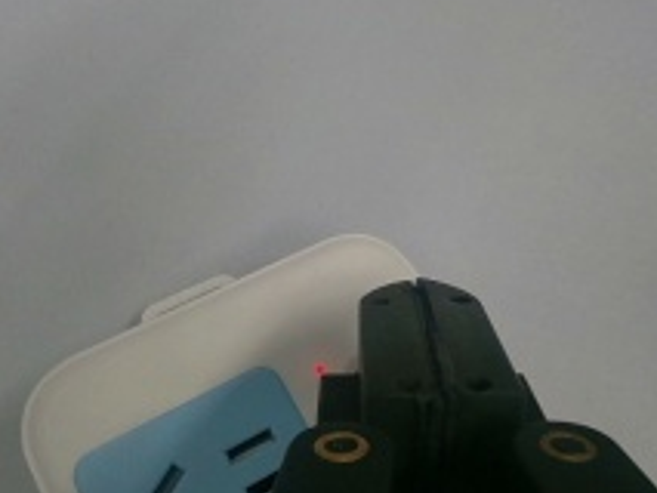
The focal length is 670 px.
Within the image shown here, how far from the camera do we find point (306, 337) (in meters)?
0.112

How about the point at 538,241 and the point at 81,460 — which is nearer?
the point at 81,460

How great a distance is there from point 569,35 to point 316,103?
0.251 feet

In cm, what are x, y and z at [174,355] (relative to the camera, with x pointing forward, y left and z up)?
(10.7, 2.4, -1.8)

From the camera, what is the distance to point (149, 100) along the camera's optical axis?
0.157 metres

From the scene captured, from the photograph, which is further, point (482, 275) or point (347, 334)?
point (482, 275)

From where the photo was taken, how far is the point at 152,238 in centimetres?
14.5

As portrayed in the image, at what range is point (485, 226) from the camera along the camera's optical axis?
0.159 metres

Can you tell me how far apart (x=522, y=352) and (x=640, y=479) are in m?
0.087

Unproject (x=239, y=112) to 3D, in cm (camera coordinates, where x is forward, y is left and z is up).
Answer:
(16.0, 2.1, 3.1)

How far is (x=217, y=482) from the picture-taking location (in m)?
0.100

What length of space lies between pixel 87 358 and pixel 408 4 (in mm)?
126

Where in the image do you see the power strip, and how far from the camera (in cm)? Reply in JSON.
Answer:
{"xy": [208, 374], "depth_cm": 10.6}

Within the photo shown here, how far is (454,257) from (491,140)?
3.5 centimetres

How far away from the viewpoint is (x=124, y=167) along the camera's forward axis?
150 mm

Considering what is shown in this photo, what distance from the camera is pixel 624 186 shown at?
0.562 feet

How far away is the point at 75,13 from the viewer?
0.163 meters

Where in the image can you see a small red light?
(319, 371)
